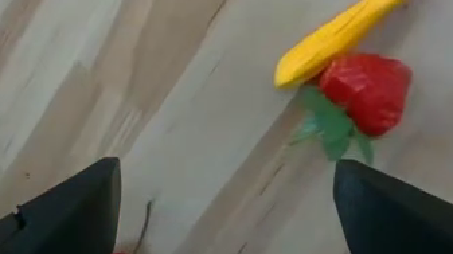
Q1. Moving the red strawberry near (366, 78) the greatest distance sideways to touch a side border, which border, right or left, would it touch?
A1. left

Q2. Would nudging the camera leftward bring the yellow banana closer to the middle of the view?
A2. no

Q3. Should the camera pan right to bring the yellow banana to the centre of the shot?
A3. yes

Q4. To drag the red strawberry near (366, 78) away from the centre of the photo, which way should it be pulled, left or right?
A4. right

